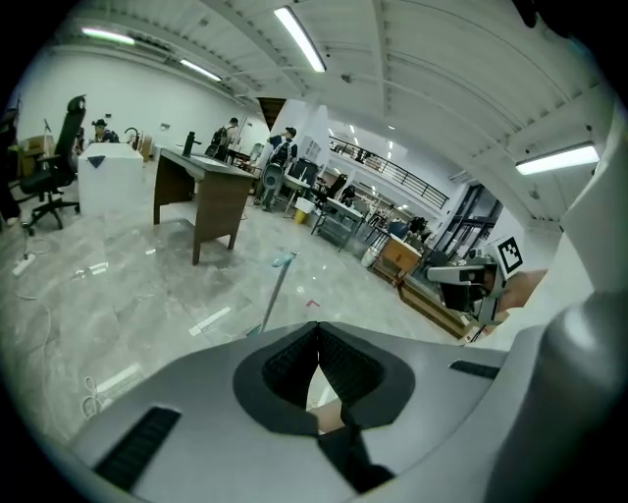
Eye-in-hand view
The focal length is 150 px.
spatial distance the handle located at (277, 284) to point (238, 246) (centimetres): 123
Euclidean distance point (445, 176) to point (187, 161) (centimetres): 851
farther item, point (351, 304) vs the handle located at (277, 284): point (351, 304)
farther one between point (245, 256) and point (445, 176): point (445, 176)
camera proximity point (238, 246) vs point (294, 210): point (238, 246)
